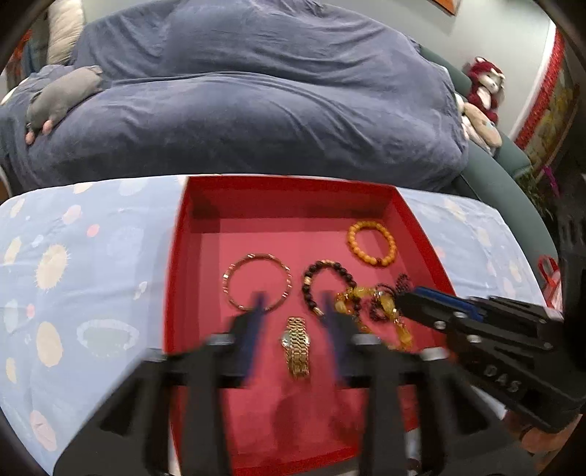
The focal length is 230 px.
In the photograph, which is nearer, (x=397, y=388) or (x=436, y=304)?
(x=397, y=388)

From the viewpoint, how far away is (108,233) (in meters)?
0.19

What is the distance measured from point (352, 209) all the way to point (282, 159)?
0.49 m

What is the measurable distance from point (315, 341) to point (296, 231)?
0.384 ft

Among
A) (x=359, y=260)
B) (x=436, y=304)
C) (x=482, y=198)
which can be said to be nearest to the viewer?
(x=436, y=304)

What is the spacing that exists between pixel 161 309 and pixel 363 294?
18.3 centimetres

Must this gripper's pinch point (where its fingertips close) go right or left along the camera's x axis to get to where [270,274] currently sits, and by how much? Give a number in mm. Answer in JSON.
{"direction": "left", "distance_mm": 20}

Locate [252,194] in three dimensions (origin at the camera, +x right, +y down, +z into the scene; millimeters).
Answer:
(-42, -44, 224)

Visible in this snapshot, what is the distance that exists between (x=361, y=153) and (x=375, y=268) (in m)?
0.61

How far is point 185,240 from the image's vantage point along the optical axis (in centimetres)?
18.4

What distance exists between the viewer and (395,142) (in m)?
0.73

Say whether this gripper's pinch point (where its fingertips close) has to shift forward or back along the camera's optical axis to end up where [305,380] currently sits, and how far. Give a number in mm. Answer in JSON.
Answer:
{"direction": "forward", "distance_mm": 22}

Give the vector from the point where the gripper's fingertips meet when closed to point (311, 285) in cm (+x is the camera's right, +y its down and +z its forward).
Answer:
(1.7, 0.9, 7.6)

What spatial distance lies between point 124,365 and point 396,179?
0.97m

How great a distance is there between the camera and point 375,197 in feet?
0.85

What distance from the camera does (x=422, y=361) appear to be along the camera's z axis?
0.06 meters

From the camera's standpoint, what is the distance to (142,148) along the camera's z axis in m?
0.53

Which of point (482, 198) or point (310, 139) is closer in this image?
point (310, 139)

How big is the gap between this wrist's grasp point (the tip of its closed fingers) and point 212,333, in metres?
0.08

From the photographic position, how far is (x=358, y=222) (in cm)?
26.3

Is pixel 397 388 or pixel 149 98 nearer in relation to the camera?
pixel 397 388

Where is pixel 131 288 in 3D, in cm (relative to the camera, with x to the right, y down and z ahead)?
(-14.9, 4.6, 16.5)

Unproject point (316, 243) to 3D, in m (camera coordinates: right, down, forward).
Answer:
(0.025, 0.006, 0.239)

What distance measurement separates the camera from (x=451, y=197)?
15.26 inches

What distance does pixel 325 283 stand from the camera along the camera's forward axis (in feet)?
0.69

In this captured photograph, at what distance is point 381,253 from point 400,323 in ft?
0.29

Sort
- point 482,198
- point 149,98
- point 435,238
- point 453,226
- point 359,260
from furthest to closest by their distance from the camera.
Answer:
point 482,198, point 149,98, point 453,226, point 435,238, point 359,260
